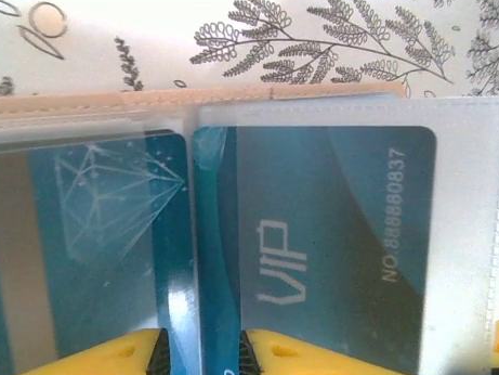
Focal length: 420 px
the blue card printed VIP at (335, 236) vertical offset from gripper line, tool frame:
1.0 in up
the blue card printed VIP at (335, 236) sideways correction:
1.0 in right
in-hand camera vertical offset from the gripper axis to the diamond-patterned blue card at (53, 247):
0.9 in up
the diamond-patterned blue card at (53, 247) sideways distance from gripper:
1.2 in left
